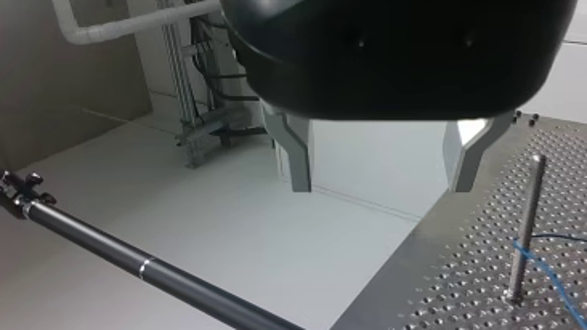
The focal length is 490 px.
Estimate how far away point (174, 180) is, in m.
2.07
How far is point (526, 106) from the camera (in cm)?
133.1
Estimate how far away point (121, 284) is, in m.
1.57
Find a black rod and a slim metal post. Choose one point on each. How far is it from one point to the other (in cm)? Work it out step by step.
Black rod: pixel (241, 314), depth: about 51.0 cm
Slim metal post: pixel (514, 293), depth: about 47.5 cm
Offset across the image: about 27.4 cm
Depth offset = 51.0 - 47.5 = 3.5 cm
Straight-line distance = sqrt(offset across the image^2 + depth offset^2) = sqrt(27.4^2 + 3.5^2) = 27.6 cm
